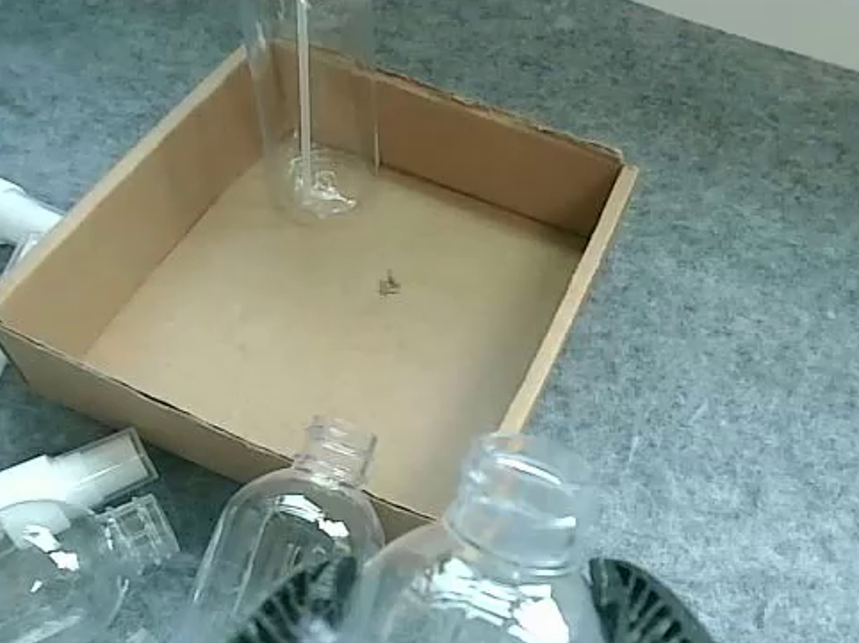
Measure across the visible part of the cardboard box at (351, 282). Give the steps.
Actual size ≈ 15.4 cm
Edges: (107, 175), (549, 370)
Apparent size = √((549 - 107)² + (370 - 175)²) = 483 px
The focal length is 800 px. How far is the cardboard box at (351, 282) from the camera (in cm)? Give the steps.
Depth = focal length × actual size / apparent size = 800 × 15.4 / 483 = 25.5 cm
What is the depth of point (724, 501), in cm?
26.6
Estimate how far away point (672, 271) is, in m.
0.317
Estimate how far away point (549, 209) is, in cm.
31.2
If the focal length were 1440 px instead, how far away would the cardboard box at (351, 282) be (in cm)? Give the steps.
Depth = focal length × actual size / apparent size = 1440 × 15.4 / 483 = 45.9 cm
